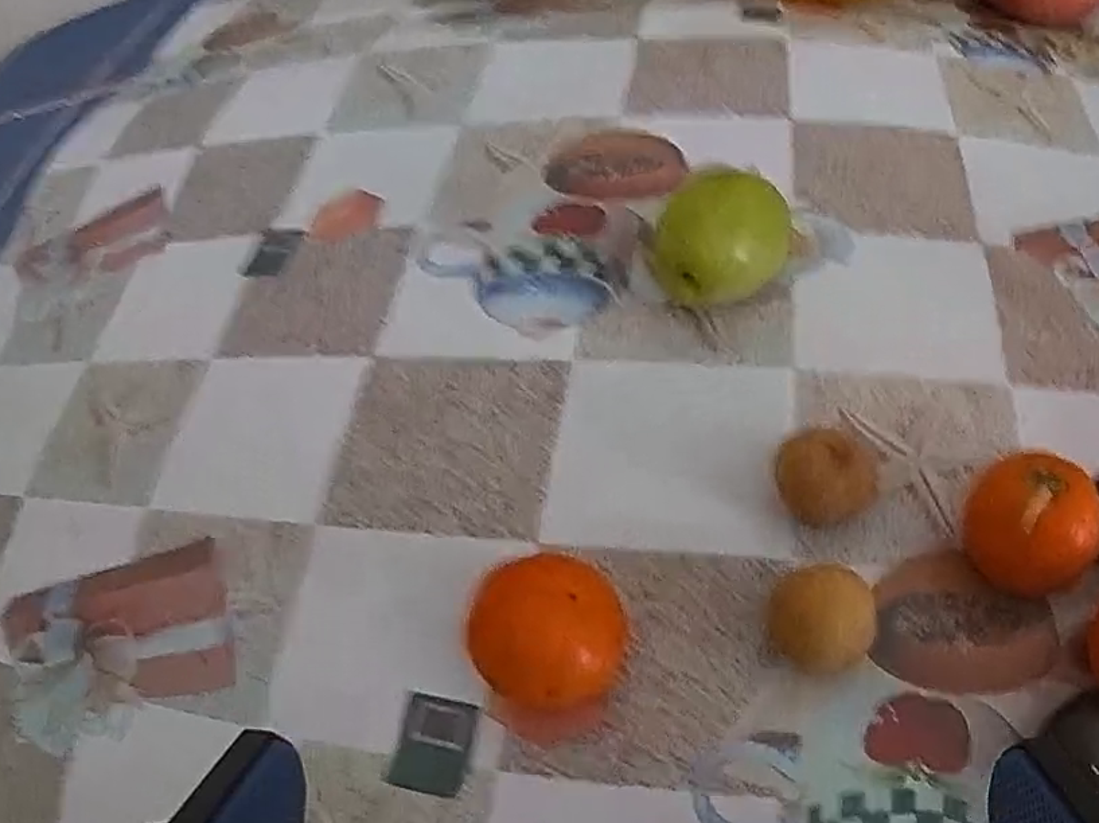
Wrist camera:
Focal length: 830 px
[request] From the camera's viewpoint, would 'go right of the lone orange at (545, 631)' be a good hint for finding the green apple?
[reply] yes
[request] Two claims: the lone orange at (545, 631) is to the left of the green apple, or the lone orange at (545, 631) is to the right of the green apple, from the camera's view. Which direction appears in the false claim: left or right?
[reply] right
